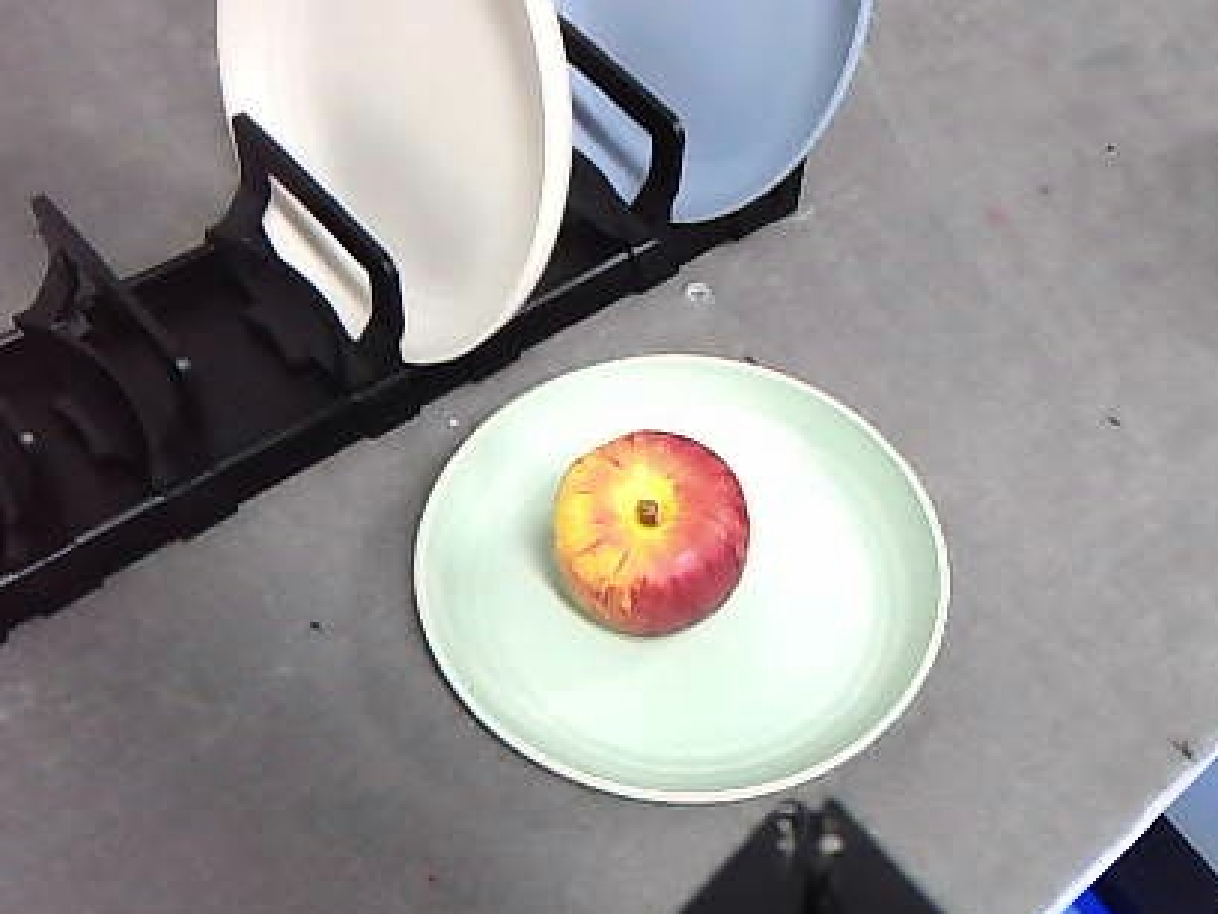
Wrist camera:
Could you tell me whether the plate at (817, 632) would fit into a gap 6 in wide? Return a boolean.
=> False
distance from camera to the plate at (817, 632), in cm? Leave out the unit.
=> 52.1
